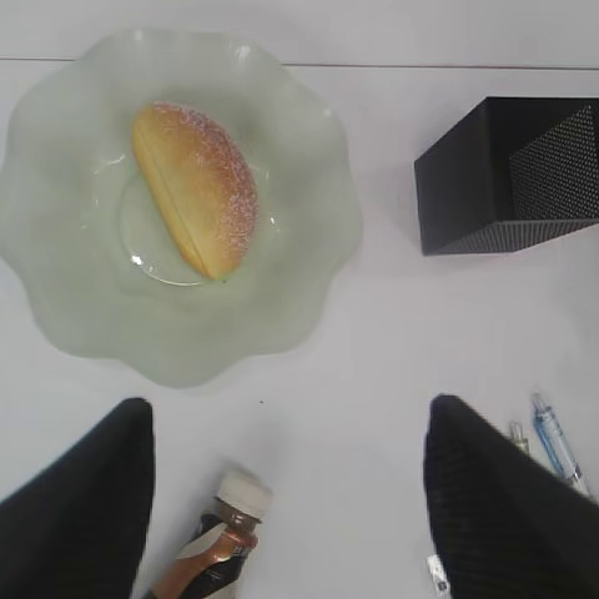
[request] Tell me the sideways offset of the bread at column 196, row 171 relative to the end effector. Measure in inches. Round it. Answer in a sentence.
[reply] The arm's lateral step to align the jaws with the bread at column 196, row 171 is 2 in left.
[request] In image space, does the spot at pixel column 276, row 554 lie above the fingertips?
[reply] No.
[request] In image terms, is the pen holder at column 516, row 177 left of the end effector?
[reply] No.
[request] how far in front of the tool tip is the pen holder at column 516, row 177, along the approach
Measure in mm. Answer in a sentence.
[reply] The pen holder at column 516, row 177 lies ahead of the gripper tips, along the gripper axis, by 338 mm.
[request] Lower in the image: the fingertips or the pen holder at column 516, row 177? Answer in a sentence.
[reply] In the image, the fingertips appear lower than the pen holder at column 516, row 177.
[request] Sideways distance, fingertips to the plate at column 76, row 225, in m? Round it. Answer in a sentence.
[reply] Lining my fingers up with the plate at column 76, row 225 takes a sideways move of 0.13 m left.
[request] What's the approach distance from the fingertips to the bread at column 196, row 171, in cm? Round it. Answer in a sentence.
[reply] The remaining forward travel before the fingers are even with the bread at column 196, row 171 is 26 cm.
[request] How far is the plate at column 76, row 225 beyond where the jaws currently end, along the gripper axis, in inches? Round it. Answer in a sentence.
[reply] To be level with the plate at column 76, row 225, the gripper must still advance 11 in.
